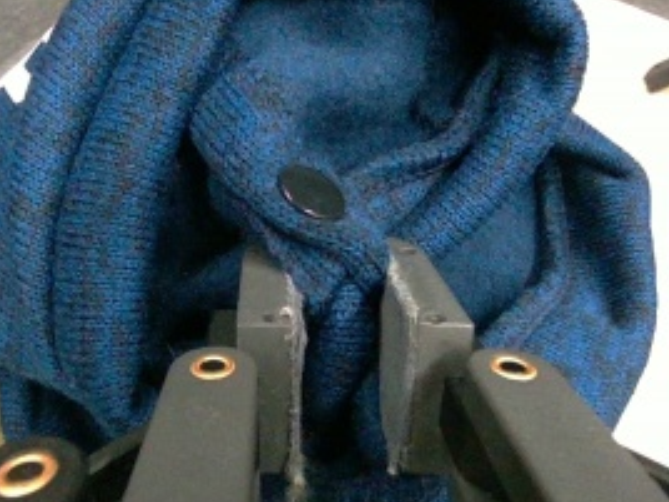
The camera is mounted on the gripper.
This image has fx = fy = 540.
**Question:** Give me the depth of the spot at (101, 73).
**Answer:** About 83 mm.

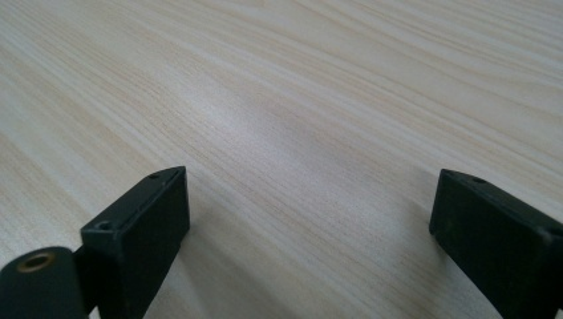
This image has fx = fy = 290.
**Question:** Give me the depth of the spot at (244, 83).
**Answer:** About 132 mm.

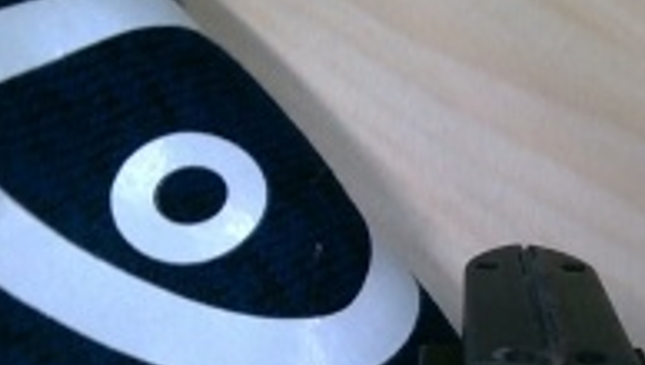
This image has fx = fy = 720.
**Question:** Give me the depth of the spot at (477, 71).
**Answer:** About 145 mm.

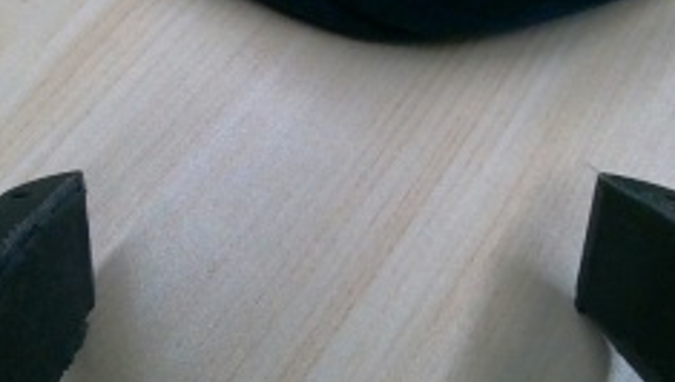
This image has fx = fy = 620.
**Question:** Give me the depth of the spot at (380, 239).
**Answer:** About 112 mm.

